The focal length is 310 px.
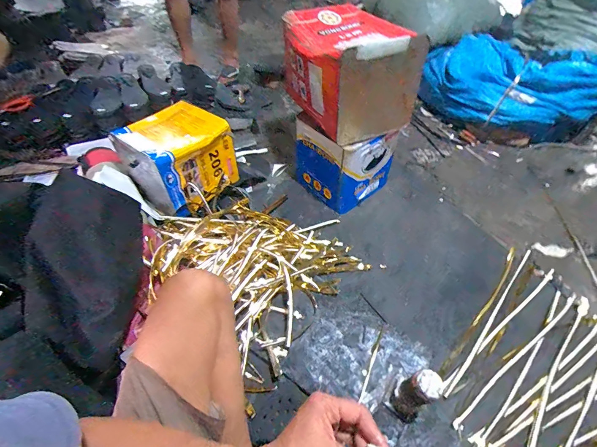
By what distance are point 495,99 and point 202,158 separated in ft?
3.413

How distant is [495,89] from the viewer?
1.117 m

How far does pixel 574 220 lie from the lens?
991mm

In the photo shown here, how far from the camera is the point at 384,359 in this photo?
0.740 m

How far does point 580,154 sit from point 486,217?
53.0 cm

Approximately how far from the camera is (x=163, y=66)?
1905 mm

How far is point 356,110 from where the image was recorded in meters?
0.776

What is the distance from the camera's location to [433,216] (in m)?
1.011

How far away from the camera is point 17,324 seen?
0.685 m

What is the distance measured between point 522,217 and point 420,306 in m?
0.501

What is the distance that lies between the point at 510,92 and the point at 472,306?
782 mm

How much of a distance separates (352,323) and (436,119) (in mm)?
960

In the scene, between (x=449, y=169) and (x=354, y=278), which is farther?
(x=449, y=169)

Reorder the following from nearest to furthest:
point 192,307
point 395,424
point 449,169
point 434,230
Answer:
1. point 192,307
2. point 395,424
3. point 434,230
4. point 449,169

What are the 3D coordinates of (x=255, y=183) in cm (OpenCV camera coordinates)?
(-15.1, -13.9, 109.4)

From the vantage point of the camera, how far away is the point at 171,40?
6.418 ft

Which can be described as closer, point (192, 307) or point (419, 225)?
point (192, 307)

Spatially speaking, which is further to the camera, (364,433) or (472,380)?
(472,380)

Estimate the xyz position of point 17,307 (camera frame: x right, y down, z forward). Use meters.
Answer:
(-0.609, 0.182, 0.681)

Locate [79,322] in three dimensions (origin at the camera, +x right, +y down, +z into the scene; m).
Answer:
(-0.508, 0.231, 0.730)

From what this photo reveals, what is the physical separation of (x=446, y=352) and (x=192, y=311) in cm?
61.8

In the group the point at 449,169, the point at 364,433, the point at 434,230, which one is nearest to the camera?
the point at 364,433

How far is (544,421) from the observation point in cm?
65.3
